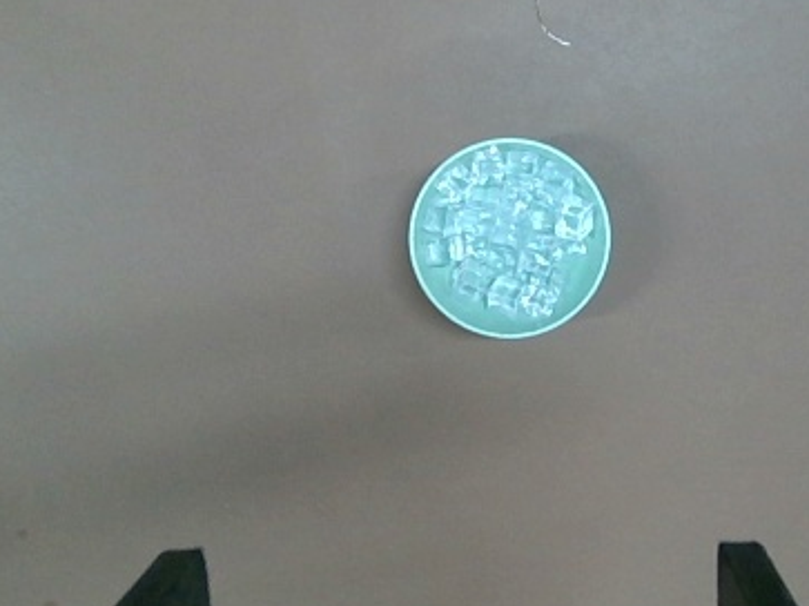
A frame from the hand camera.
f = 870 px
how far ahead along the gripper direction is the green bowl at <504, 321>
I need it in centimetres. Just the number.
43.1
What left-right shift would put the TCP in line with the green bowl at <504, 321>? I need it in centimetres.
0.3 to the right
